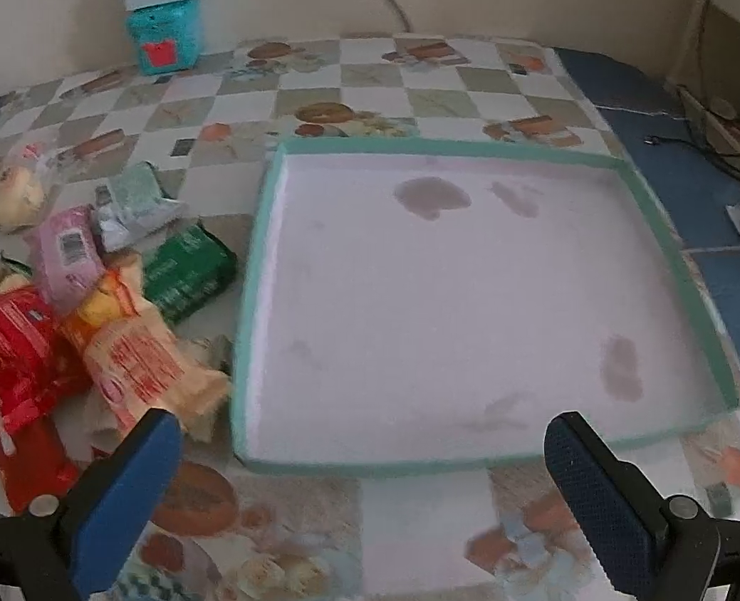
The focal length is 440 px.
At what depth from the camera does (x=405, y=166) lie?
0.333 meters

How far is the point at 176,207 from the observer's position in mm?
293

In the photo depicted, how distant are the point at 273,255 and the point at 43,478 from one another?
19.8 centimetres

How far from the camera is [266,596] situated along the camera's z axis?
16.9 centimetres

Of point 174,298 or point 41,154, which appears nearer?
point 174,298

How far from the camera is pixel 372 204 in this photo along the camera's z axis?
0.313 m

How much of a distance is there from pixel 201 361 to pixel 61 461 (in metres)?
0.102

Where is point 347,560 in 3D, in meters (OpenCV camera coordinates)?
(-0.010, 0.124, 0.183)

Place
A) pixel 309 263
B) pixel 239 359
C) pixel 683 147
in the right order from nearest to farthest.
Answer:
pixel 239 359 → pixel 309 263 → pixel 683 147

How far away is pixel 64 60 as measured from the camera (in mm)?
456

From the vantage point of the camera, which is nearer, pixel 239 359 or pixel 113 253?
pixel 239 359

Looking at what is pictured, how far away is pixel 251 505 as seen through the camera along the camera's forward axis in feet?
0.647

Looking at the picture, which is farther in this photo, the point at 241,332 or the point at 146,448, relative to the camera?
the point at 241,332

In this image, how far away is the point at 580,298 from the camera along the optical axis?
0.273 meters

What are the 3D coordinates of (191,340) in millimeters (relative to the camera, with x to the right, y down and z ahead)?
(-107, 25, 249)

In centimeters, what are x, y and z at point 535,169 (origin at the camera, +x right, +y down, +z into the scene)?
(14.0, -10.8, 33.7)

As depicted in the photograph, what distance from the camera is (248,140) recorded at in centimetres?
36.1

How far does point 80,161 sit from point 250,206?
213 millimetres

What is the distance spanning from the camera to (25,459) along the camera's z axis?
6.76 inches

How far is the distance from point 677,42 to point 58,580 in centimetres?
85.5

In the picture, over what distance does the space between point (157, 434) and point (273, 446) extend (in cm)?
13.2

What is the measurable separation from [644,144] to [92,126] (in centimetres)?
61.3

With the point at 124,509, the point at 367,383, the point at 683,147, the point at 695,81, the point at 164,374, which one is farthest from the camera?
the point at 695,81
